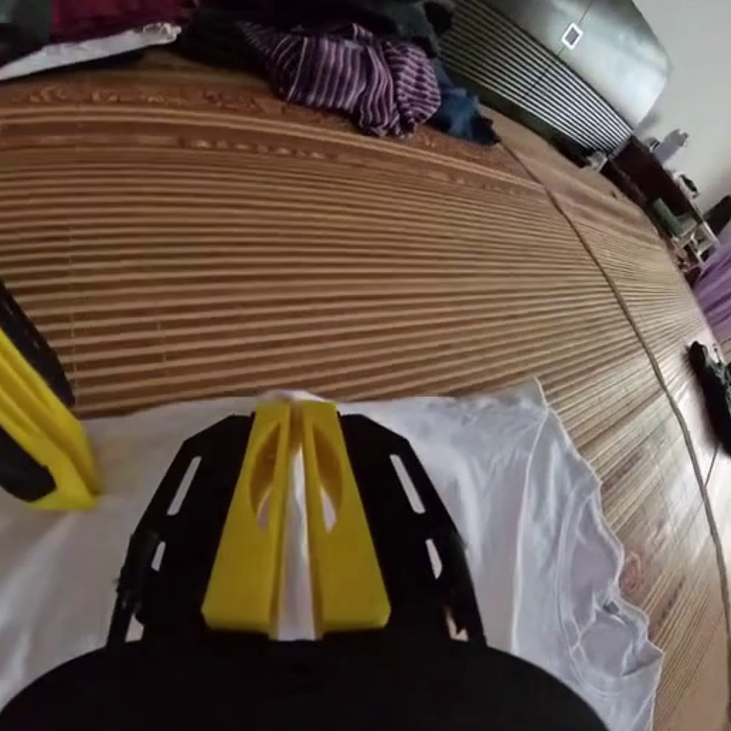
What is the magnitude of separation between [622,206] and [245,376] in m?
1.761

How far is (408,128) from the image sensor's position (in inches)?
24.04

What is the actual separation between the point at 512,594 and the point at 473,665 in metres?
0.355

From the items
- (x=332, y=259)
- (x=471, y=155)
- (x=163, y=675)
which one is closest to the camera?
(x=163, y=675)

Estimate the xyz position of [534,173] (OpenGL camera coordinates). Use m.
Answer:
(0.434, 0.463, -0.891)

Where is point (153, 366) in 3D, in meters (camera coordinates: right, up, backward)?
(-0.152, -0.001, -0.261)

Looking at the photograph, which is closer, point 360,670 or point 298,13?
point 360,670

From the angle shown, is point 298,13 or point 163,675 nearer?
point 163,675

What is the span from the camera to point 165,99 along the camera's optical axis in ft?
1.284

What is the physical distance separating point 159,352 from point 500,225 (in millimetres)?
573

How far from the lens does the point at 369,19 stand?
522mm

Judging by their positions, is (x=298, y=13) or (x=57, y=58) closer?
(x=57, y=58)

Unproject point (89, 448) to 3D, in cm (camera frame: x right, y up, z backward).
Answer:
(-17.3, -5.5, -21.1)

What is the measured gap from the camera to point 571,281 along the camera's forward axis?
0.678 metres

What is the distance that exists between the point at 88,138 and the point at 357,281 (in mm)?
331

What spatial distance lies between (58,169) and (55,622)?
385 mm

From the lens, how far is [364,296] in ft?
1.320

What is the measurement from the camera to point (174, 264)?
30.6 cm

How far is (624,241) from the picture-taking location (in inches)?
43.02

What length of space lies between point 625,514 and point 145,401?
593 mm

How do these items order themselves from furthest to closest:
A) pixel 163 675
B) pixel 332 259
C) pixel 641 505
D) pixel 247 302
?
pixel 641 505 → pixel 332 259 → pixel 247 302 → pixel 163 675

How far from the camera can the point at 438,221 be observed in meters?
0.540

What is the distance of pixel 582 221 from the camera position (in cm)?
91.2
